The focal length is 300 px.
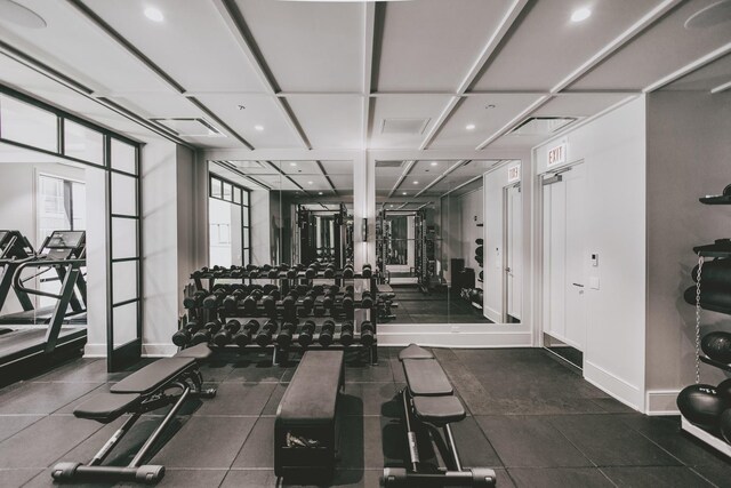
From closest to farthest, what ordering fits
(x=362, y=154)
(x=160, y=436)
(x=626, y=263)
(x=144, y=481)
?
1. (x=144, y=481)
2. (x=160, y=436)
3. (x=626, y=263)
4. (x=362, y=154)

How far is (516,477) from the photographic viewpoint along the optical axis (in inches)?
72.3

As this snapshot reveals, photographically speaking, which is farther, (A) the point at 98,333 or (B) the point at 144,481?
(A) the point at 98,333

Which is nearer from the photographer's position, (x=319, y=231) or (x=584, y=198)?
(x=584, y=198)

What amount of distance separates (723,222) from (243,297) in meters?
4.57

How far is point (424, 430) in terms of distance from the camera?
2.27 meters

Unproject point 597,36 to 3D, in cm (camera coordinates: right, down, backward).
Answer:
(139, -124, -179)

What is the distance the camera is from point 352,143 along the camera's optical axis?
151 inches

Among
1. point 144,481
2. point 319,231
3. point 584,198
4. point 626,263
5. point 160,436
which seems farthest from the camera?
point 319,231

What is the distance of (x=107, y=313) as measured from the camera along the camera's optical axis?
323 centimetres

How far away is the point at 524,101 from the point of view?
2627mm

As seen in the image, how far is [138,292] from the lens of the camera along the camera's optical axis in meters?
3.67

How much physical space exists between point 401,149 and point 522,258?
2212 mm

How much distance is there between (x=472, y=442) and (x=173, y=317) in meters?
3.57

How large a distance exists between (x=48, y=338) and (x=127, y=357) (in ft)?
2.68

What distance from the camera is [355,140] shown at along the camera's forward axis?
12.1ft

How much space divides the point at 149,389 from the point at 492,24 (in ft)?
10.5

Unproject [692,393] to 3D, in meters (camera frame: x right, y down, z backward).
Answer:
(2.13, 0.98, -1.95)

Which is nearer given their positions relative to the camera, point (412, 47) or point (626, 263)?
point (412, 47)

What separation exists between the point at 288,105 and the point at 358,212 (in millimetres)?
1697

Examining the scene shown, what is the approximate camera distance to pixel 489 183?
16.3 ft

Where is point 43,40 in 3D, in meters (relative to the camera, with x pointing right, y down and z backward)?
(-1.96, -1.24, -1.83)

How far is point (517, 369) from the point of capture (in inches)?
132
